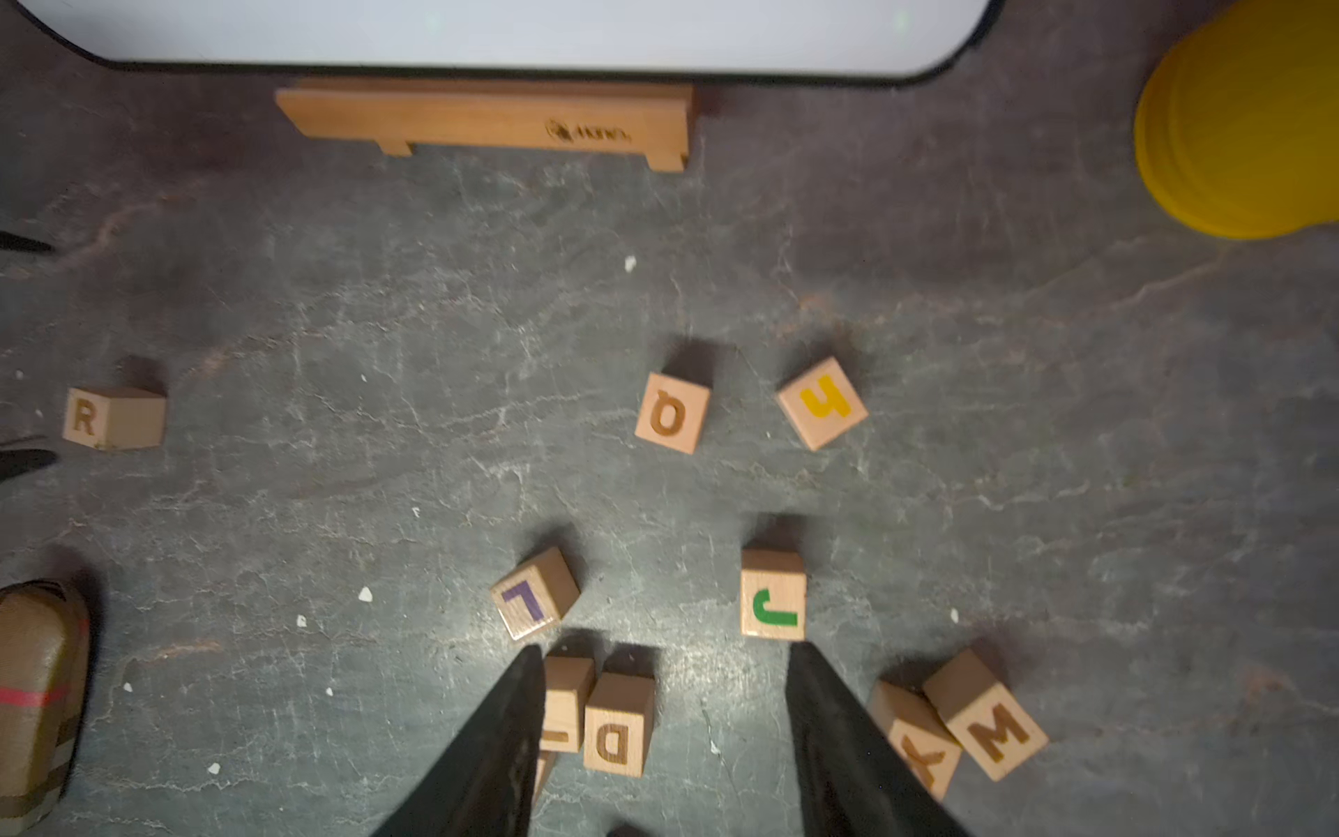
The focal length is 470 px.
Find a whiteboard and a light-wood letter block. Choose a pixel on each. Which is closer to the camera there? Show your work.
Whiteboard: at (876, 39), depth ≈ 17.0 cm
Light-wood letter block: at (987, 722), depth ≈ 20.4 cm
Comparison: 17.0 < 20.4
Closer: whiteboard
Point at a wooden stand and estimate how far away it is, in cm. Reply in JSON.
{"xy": [611, 117], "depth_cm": 19.3}
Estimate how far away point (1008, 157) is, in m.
0.22
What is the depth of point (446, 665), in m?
0.28
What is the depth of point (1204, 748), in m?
0.22
